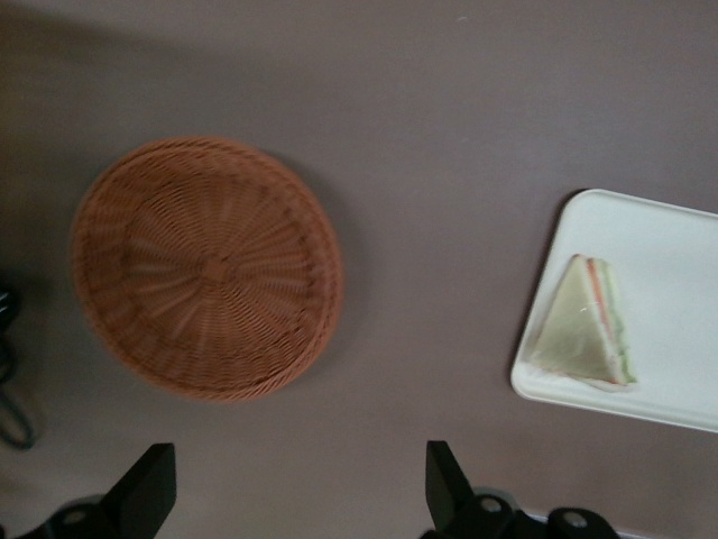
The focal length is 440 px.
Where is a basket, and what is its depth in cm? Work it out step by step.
Pixel: (208, 264)
Endpoints: (73, 269), (341, 269)
Apparent size = 341 - 73 = 268 px
True size ≈ 28.8 cm
Distance = focal length · true size / apparent size = 440 · 28.8 / 268 = 47.3 cm
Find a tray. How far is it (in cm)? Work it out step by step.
Pixel: (659, 246)
Endpoints: (612, 412), (650, 201)
Apparent size = √((650 - 612)² + (412 - 201)²) = 214 px
True size ≈ 26.8 cm
Distance = focal length · true size / apparent size = 440 · 26.8 / 214 = 55.1 cm
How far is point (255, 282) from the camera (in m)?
0.51
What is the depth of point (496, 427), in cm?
56.8
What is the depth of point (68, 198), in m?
0.50
